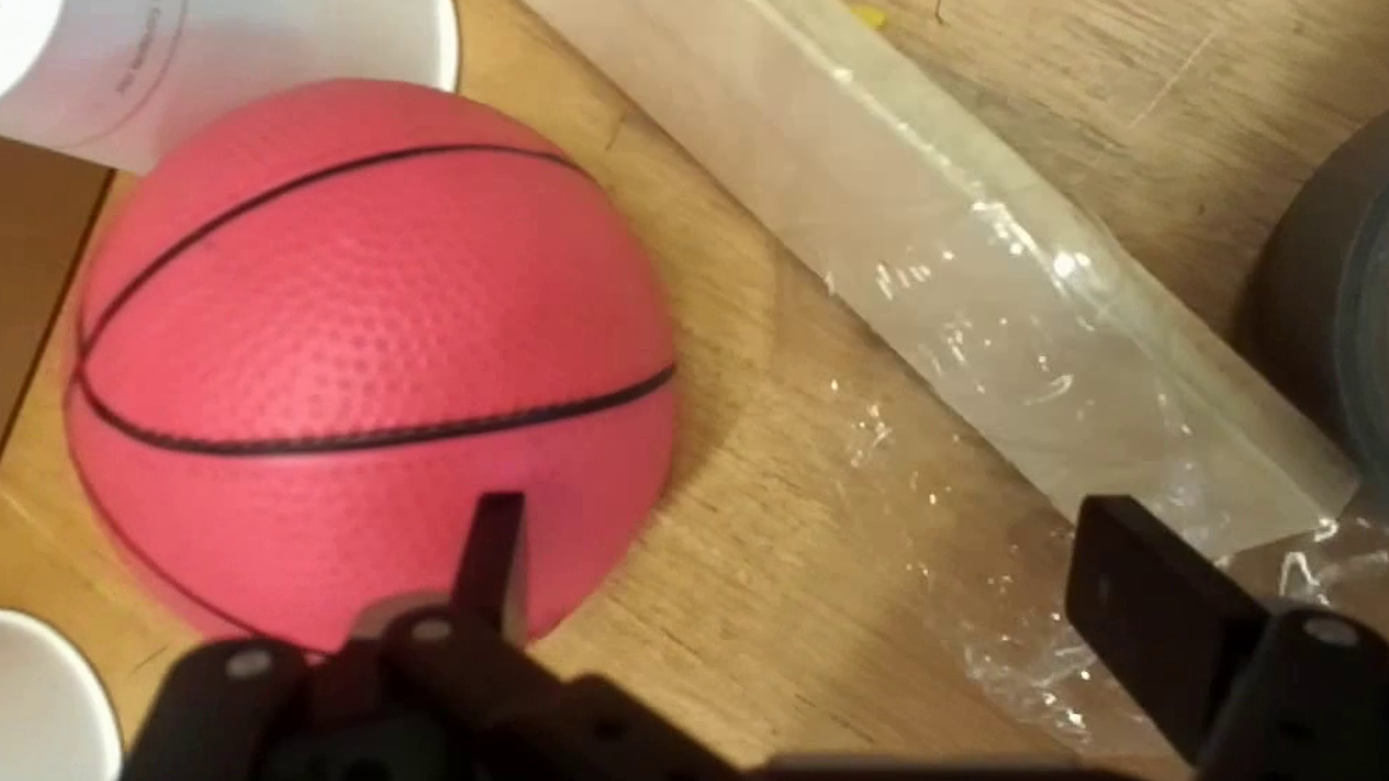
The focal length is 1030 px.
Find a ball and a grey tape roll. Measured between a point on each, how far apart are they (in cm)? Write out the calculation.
Ball: at (372, 349), depth ≈ 16.4 cm
Grey tape roll: at (1328, 280), depth ≈ 17.2 cm
Difference across the image ≈ 15.9 cm
Depth difference = 17.2 - 16.4 = 0.8 cm
Distance = √(difference across the image² + depth difference²) = √(15.9² + 0.8²) = 15.9 cm
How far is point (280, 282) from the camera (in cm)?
16.4
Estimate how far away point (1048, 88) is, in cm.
21.8
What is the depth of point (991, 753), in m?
0.24
